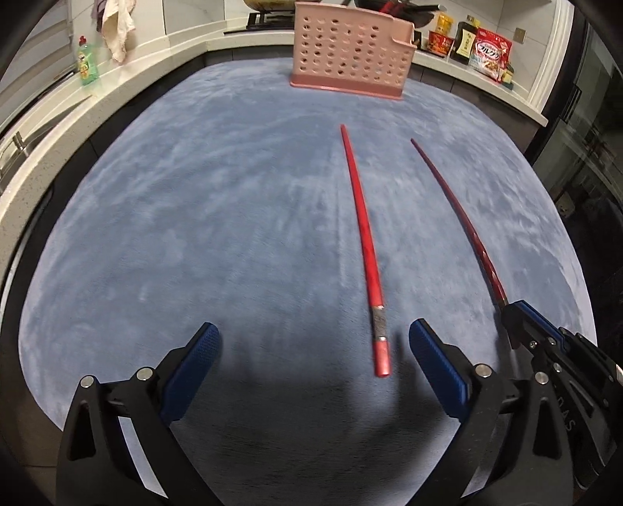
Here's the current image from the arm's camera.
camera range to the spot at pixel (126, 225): 5.8 inches.
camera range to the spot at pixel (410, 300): 5.4 inches.
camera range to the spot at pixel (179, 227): 5.9 inches.
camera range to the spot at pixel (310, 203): 6.7 inches.
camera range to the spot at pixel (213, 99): 10.6 inches.
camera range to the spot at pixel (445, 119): 11.9 inches.
